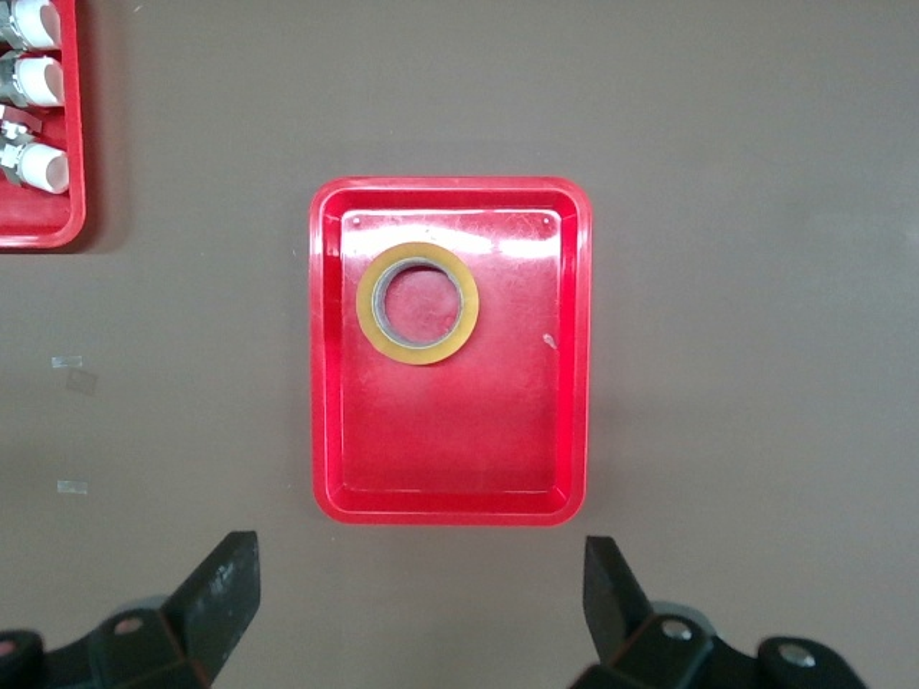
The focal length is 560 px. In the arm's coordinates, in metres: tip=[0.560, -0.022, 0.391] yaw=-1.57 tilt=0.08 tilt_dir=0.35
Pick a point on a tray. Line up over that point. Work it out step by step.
Tray: at (470, 437)
Spot straight below the gripper: (459, 388)
Offset right in the image ≈ 0.010 m
Offset up in the image ≈ -0.049 m
Image right, in the arm's axes = (cos(yaw), sin(yaw)) = (cos(-1.57), sin(-1.57)) = (0.001, -1.000)
Image up, in the arm's axes = (-sin(yaw), cos(yaw)) = (1.000, 0.001)
Move = offset right × image right + offset up × image up = 0.010 × (0.001, -1.000) + (-0.049) × (1.000, 0.001) = (-0.049, -0.010) m
Target = tip + move = (0.560, -0.022) + (-0.049, -0.010) = (0.511, -0.032) m
Length of the move = √((-0.049)² + (-0.010)²) = 0.050 m
Lined up before moving (within 0.02 m)? 0.050 ≥ 0.02, so no
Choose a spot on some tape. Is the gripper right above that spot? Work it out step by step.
Tape: at (412, 254)
Spot straight below the gripper: (459, 388)
Offset right in the image ≈ -0.038 m
Offset up in the image ≈ 0.128 m
Image right, in the arm's axes = (cos(yaw), sin(yaw)) = (cos(-1.57), sin(-1.57)) = (0.001, -1.000)
Image up, in the arm's axes = (-sin(yaw), cos(yaw)) = (1.000, 0.001)
Move = offset right × image right + offset up × image up = -0.038 × (0.001, -1.000) + 0.128 × (1.000, 0.001) = (0.128, 0.038) m
Target = tip + move = (0.560, -0.022) + (0.128, 0.038) = (0.688, 0.016) m
Length of the move = √(0.128² + 0.038²) = 0.134 m
Lined up (within 0.02 m)? 0.134 ≥ 0.02, so no
